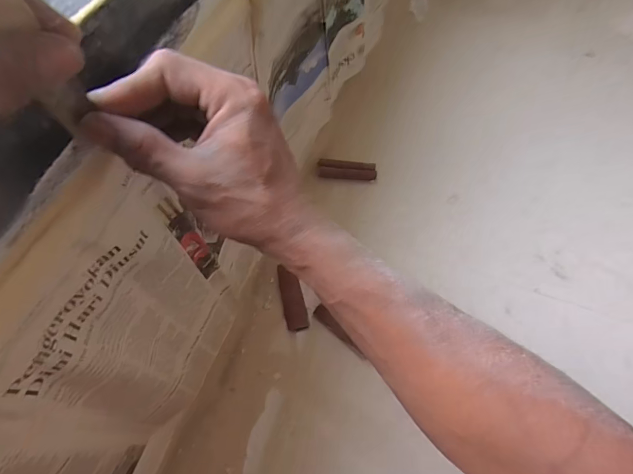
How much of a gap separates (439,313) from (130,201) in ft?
0.674

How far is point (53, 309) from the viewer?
0.218m

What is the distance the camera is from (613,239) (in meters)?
0.614

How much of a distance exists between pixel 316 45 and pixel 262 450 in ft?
1.720

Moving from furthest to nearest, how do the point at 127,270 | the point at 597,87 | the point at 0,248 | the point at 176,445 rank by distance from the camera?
the point at 597,87 → the point at 176,445 → the point at 127,270 → the point at 0,248

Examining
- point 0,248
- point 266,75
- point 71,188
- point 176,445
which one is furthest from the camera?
point 176,445

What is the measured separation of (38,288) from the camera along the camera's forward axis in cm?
20.3

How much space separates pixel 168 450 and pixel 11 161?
425mm

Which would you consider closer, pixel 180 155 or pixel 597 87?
pixel 180 155

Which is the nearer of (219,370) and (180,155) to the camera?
(180,155)

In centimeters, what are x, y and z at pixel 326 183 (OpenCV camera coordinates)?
(1.7, -9.1, 65.0)

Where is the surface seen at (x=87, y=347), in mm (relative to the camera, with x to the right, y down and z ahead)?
(-149, 72, 247)

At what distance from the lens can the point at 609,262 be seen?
0.589 m

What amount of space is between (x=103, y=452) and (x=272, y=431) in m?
0.218

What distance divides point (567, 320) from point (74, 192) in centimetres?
62.5

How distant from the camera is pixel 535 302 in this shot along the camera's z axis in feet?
1.871

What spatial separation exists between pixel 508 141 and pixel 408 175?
23.4cm

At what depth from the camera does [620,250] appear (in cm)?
60.2

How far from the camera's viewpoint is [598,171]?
2.319ft

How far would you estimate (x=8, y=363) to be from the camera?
197mm

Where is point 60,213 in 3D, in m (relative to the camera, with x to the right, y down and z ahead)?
(-0.136, -0.012, 0.203)

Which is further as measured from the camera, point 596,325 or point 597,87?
point 597,87

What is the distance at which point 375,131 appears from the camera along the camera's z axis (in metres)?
0.746
